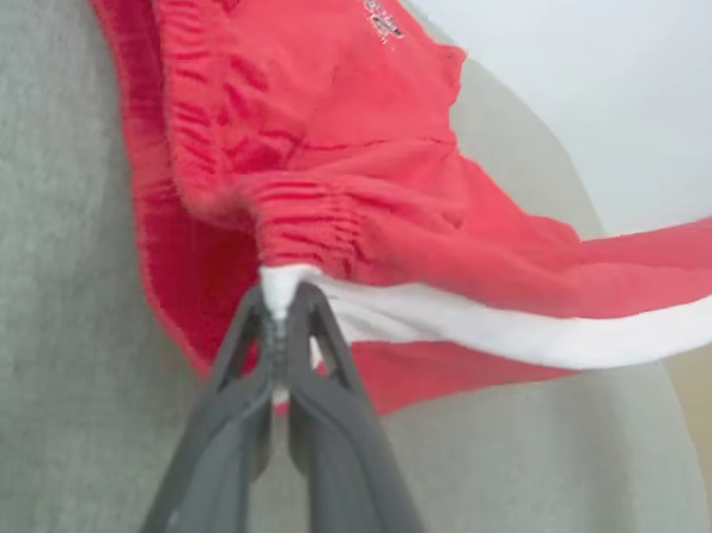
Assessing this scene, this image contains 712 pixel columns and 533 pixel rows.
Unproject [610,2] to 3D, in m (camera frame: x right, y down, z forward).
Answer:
(0.302, -0.316, 0.743)

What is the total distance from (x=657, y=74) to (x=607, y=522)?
0.702 meters

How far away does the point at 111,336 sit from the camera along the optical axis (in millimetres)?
151

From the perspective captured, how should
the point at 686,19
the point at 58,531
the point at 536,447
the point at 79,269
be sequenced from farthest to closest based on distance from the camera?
the point at 686,19, the point at 536,447, the point at 79,269, the point at 58,531

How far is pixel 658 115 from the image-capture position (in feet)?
3.129

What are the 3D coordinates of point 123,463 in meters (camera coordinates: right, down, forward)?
(-0.061, 0.052, 0.143)

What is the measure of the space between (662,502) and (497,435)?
268 millimetres

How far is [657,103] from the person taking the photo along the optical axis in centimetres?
92.9

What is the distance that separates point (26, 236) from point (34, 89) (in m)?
0.048

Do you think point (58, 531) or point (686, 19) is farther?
point (686, 19)

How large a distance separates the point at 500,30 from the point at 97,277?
0.695 metres

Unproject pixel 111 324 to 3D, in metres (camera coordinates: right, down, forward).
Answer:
(-0.067, 0.016, 0.152)

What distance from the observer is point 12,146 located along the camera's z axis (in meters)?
0.147

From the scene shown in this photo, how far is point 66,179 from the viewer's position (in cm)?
15.6

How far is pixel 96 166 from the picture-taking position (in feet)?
0.546

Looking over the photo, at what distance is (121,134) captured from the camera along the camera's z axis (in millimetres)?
179

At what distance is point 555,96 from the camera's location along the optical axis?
86.2 centimetres

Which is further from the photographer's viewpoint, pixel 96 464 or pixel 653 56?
pixel 653 56

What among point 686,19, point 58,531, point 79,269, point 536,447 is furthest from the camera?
point 686,19

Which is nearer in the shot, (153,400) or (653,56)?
(153,400)

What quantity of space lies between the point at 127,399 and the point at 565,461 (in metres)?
0.292

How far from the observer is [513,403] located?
1.086 feet

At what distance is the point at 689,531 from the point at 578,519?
24.3 cm
